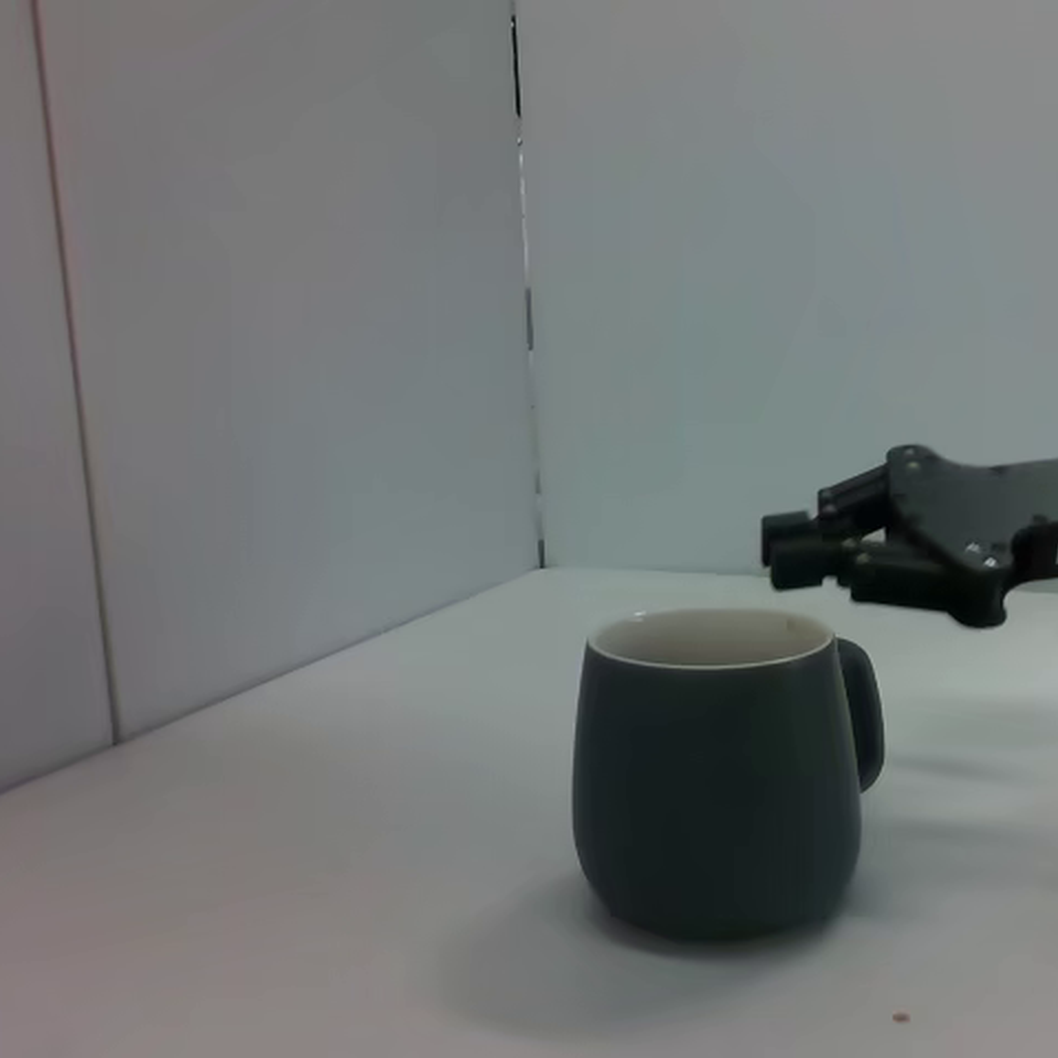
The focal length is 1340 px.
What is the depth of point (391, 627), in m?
0.810
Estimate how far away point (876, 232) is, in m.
0.838
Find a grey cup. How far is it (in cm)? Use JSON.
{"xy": [719, 772], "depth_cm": 39.8}
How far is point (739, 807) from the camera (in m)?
0.400
